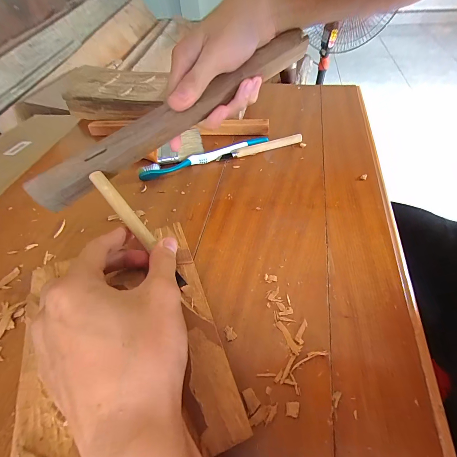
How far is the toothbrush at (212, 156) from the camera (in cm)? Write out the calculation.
Edge pixels: (139, 175), (268, 139)
Actual size parallel to the image plane ≈ 18.9 cm
Size in the image = √((268 − 139)² + (175 − 139)²) = 134 px
Focal length ≈ 250 px
Depth = focal length × actual size / size in the image = 250 × 18.9 / 134 = 35.3 cm
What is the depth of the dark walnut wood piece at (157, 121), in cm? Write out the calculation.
Edge pixels: (34, 201), (308, 41)
Actual size parallel to the image plane ≈ 30.7 cm
Size in the image = √((308 − 34)² + (201 − 41)²) = 317 px
Depth = focal length × actual size / size in the image = 250 × 30.7 / 317 = 24.2 cm
